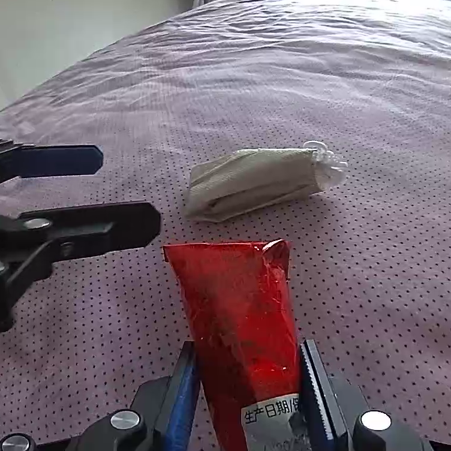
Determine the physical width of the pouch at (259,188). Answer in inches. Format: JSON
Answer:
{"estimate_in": 1.3}
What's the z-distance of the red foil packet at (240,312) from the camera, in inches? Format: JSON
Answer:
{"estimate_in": 4.2}
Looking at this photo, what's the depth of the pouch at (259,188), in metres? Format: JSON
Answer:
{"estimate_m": 0.194}
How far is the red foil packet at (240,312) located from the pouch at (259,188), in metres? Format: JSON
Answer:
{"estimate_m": 0.103}
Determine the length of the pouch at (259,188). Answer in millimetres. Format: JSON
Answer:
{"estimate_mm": 89}
